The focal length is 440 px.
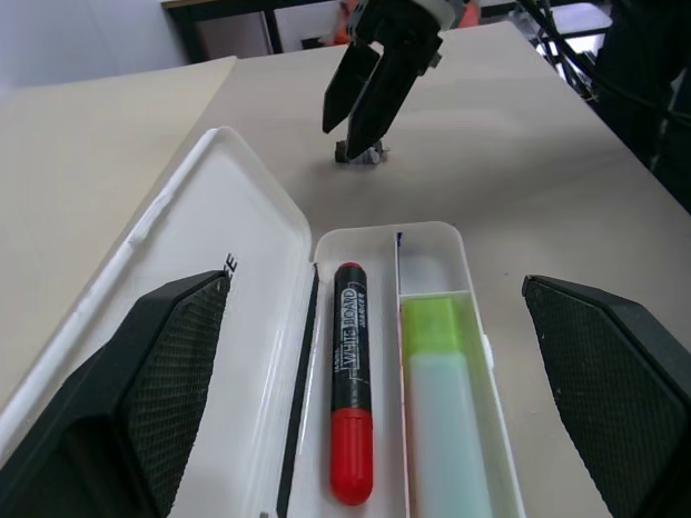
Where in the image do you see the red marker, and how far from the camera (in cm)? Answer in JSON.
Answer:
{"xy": [351, 388], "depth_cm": 18.7}

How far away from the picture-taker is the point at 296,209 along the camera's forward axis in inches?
9.90

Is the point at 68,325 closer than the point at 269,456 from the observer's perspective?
Yes

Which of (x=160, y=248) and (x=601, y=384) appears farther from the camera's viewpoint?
(x=160, y=248)

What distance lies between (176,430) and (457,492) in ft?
0.402

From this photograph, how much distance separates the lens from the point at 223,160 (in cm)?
20.0

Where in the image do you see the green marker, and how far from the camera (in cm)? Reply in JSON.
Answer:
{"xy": [441, 415], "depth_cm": 18.1}

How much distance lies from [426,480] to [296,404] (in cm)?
6.5

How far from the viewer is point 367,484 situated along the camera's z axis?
0.163 metres

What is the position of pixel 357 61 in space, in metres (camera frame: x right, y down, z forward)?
(0.008, -0.135, 0.297)

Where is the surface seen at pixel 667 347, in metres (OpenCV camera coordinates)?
(0.048, 0.013, 0.064)

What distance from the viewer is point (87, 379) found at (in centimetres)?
6.0

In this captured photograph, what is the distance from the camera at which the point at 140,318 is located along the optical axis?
0.072 meters

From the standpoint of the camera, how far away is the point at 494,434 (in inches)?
6.70

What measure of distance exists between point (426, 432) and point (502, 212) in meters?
0.160

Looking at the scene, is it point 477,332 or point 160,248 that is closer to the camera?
point 160,248

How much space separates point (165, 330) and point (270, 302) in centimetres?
14.1

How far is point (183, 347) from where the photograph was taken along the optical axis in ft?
0.244

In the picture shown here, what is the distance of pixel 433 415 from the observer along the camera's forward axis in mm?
182
